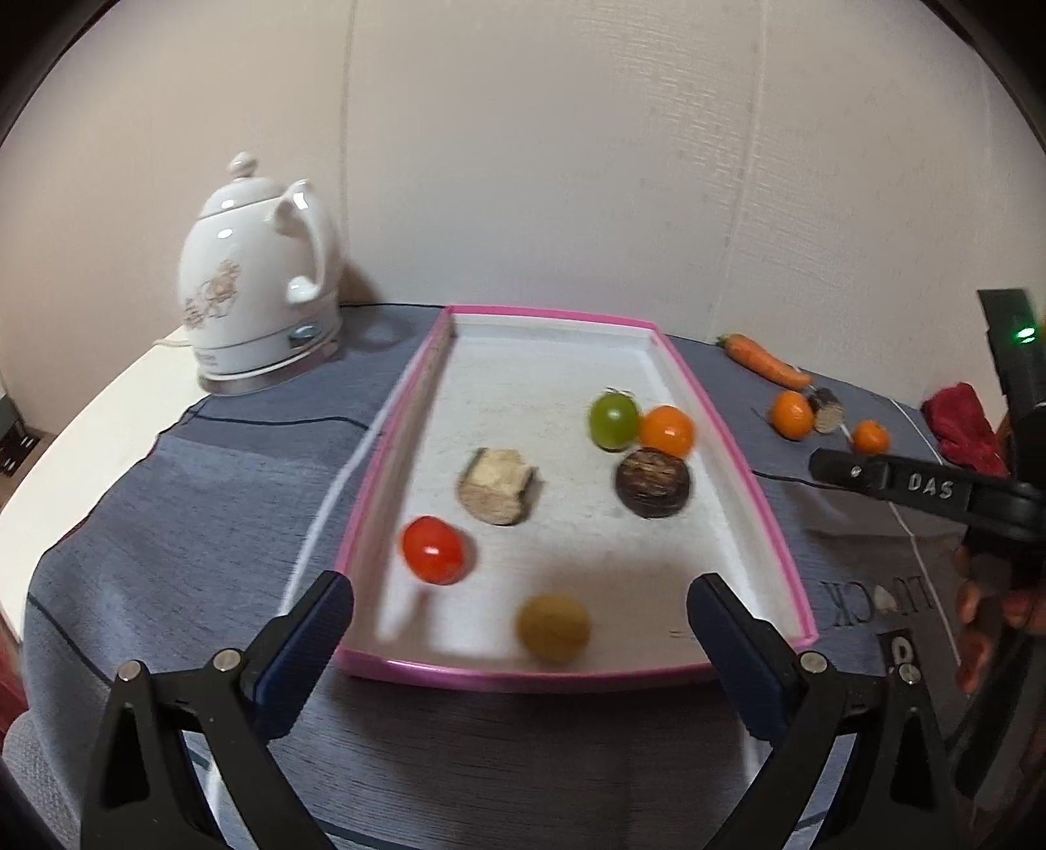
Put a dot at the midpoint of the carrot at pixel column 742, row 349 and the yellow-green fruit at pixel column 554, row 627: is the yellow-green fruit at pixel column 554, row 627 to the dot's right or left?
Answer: left
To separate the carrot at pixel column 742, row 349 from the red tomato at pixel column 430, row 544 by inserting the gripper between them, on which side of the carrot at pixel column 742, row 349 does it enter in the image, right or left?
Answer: left
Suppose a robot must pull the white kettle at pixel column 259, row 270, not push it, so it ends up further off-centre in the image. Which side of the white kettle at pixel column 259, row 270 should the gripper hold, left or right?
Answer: left
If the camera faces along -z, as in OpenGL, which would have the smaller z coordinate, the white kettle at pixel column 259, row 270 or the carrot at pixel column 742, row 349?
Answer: the carrot
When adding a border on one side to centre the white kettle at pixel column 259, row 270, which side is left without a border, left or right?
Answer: right
